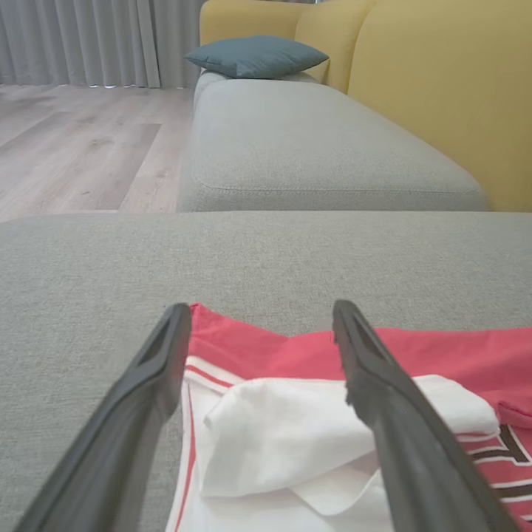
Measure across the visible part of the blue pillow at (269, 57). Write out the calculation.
Actual size: about 64.5 cm
Edge pixels: (186, 57), (328, 57)
Apparent size = 328 - 186 = 142 px
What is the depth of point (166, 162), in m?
1.615
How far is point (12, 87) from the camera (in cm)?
300.6
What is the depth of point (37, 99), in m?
2.632
